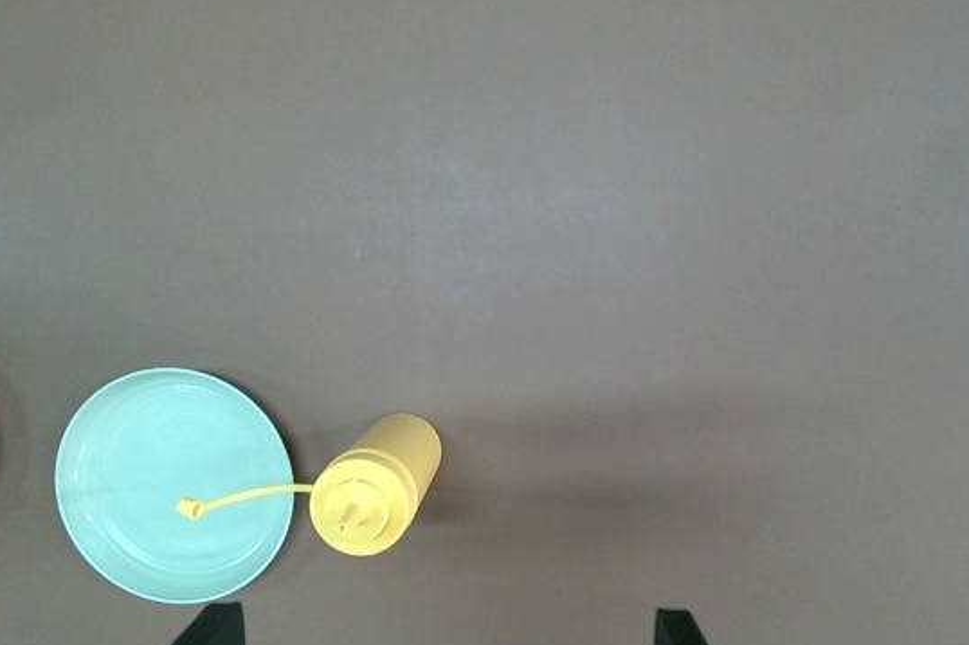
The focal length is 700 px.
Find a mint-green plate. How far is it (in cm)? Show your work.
Pixel: (163, 436)
Edges: (174, 368), (174, 602)
Size in the image = 602 − 368 = 234 px
Physical size ≈ 19.7 cm
Distance from the camera = focal length × physical size / size in the image = 700 × 19.7 / 234 = 58.9 cm
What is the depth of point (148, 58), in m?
0.557
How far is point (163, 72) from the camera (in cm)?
55.8
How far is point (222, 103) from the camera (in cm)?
55.9
